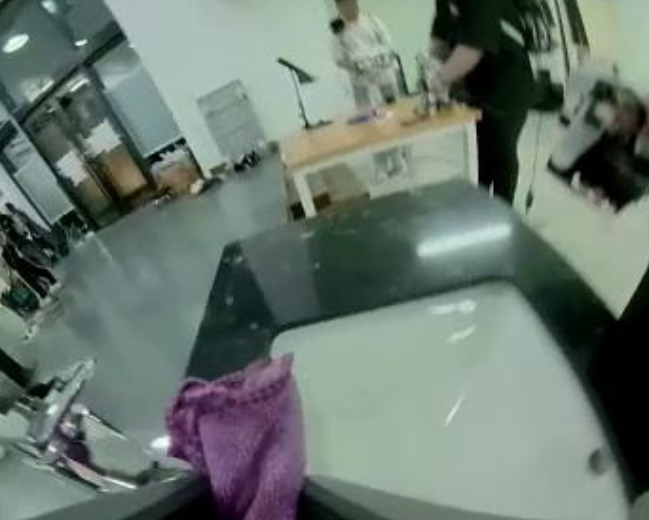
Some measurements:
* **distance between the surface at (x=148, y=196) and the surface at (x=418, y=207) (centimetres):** 477.5
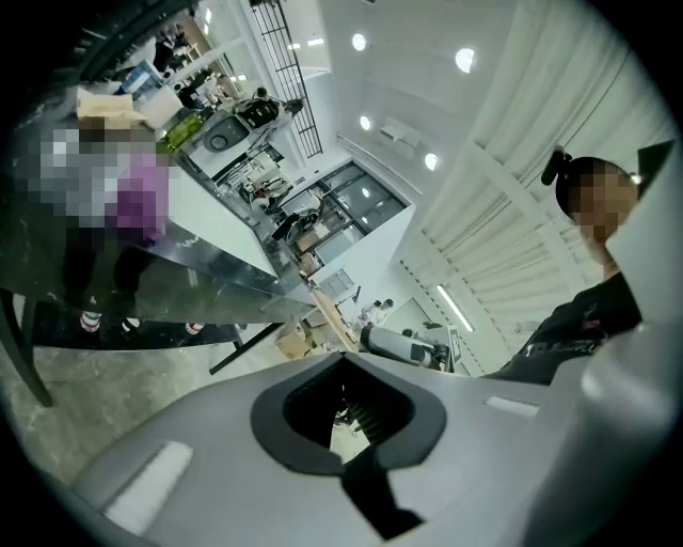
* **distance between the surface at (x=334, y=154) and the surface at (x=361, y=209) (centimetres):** 282.6
